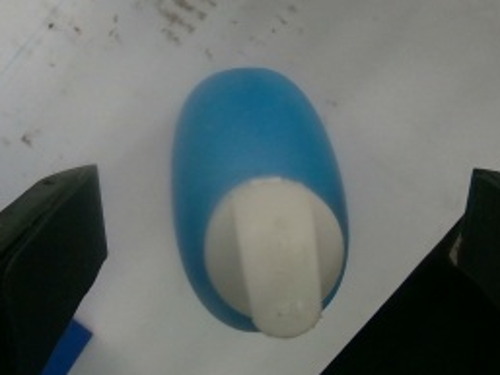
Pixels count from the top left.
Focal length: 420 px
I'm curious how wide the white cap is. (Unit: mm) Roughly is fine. 31mm.
